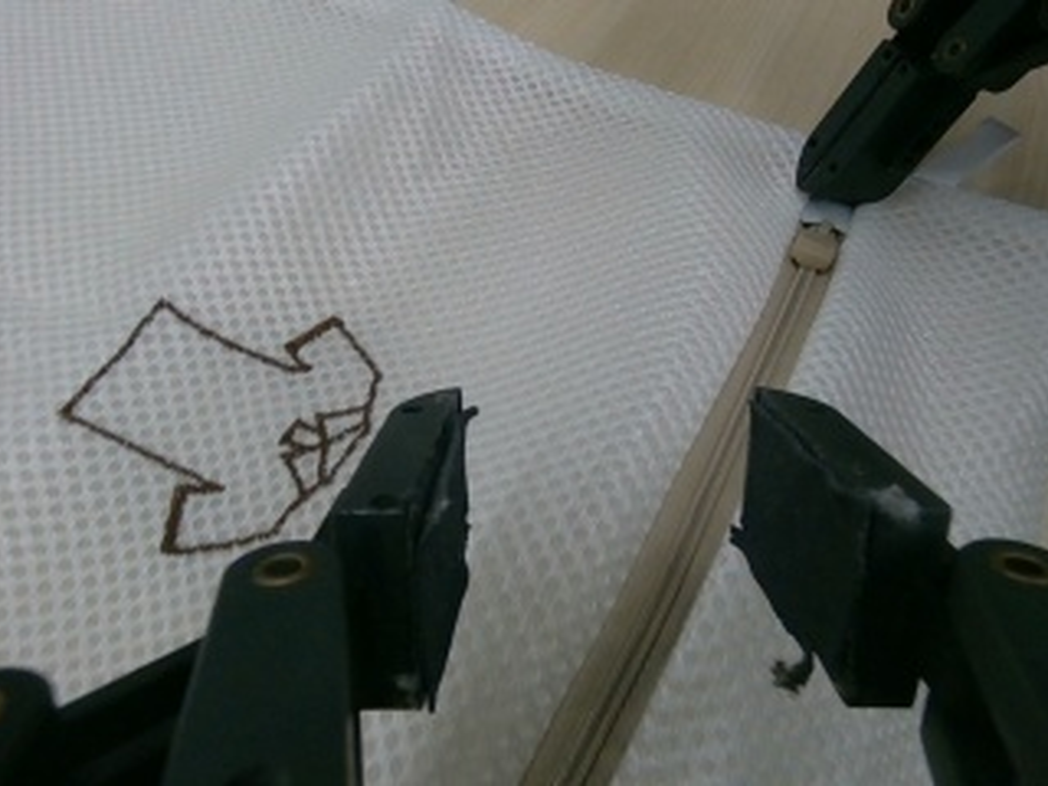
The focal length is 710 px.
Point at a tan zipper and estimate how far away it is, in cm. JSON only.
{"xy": [600, 712], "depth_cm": 13.5}
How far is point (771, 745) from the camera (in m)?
0.133
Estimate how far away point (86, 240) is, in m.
0.182
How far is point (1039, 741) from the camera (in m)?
0.050
